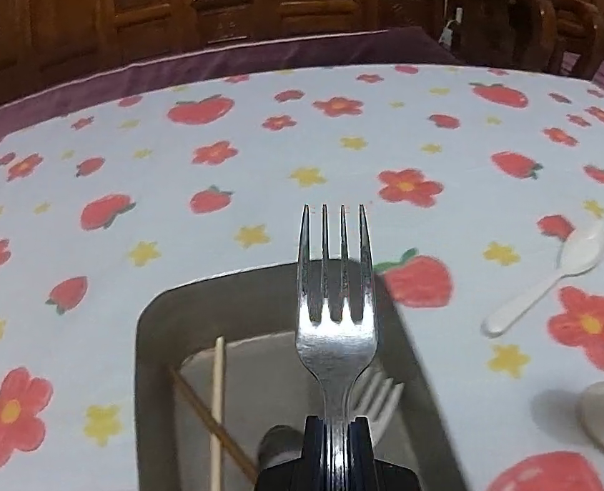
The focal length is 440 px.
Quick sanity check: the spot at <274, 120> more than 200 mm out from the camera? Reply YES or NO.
YES.
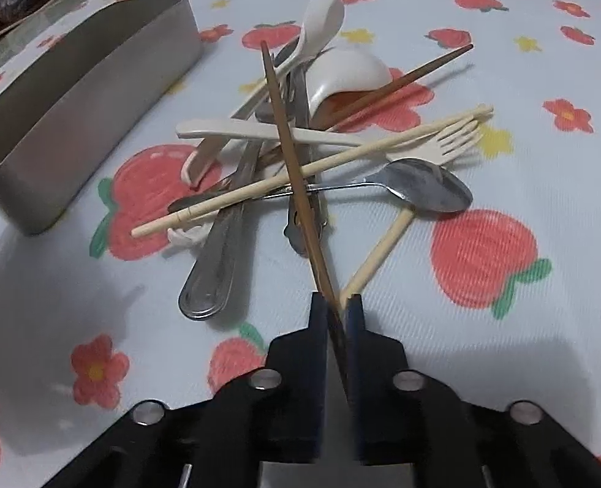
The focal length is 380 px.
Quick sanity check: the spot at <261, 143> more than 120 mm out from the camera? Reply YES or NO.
YES.
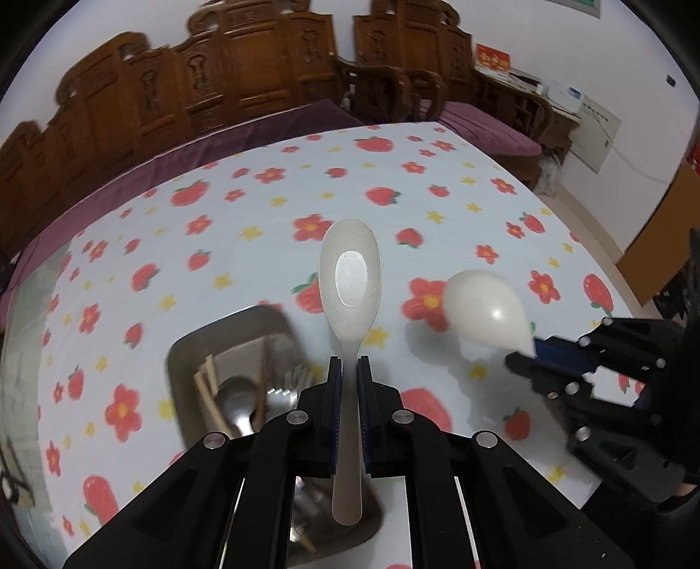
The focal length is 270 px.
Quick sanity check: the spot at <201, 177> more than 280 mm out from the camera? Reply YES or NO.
YES.
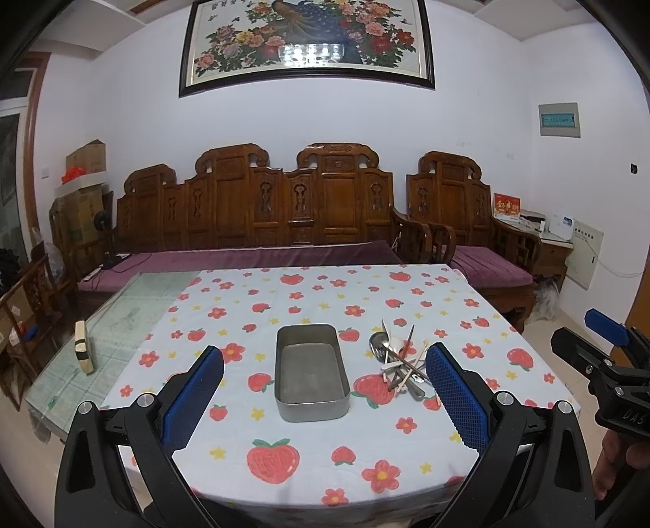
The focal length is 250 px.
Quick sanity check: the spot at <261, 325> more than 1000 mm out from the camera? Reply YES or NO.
NO.
